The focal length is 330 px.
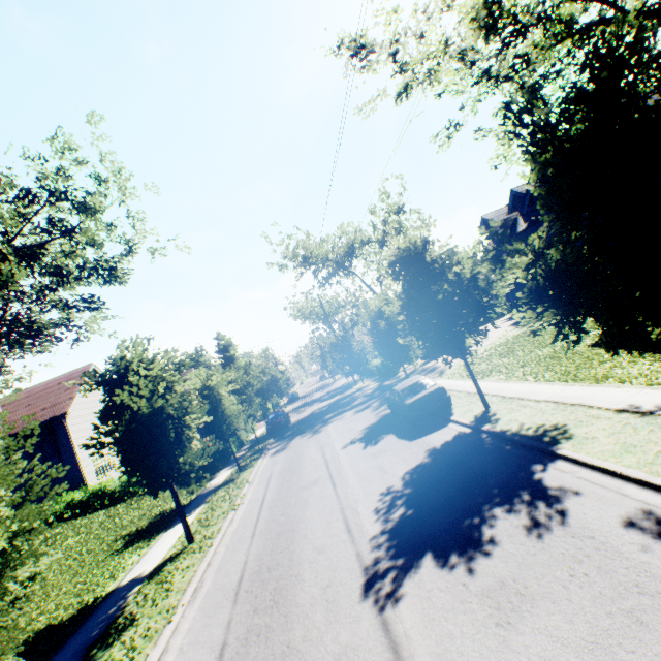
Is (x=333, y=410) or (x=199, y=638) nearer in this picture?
(x=199, y=638)

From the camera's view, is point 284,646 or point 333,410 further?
point 333,410

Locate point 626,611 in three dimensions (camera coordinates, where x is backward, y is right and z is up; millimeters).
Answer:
(-3602, 3225, -3067)

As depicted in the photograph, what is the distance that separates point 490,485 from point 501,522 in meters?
1.33

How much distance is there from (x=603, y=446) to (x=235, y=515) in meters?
11.4

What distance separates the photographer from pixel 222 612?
667 centimetres

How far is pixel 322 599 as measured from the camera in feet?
19.0

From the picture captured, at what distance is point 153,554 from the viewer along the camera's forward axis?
453 inches

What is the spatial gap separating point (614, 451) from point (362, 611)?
5.42m

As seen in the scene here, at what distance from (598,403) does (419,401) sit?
18.8 ft

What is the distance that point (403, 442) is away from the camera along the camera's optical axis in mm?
12266

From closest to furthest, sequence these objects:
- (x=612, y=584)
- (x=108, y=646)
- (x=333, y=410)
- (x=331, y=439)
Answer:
1. (x=612, y=584)
2. (x=108, y=646)
3. (x=331, y=439)
4. (x=333, y=410)

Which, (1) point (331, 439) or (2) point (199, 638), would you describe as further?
(1) point (331, 439)

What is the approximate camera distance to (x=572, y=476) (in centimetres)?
625

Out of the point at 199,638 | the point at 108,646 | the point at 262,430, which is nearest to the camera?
the point at 199,638

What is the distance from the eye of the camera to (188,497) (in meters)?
18.2

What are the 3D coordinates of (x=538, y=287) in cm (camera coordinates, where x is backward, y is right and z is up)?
(-517, 325, 67)

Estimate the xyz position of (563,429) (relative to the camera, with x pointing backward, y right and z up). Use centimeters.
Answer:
(-793, 559, -237)

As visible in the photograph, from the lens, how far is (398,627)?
4605 mm

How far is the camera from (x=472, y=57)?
8.02 m

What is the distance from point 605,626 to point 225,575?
770 cm

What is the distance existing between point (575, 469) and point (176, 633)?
28.2 feet

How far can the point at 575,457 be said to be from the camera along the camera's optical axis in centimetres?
661
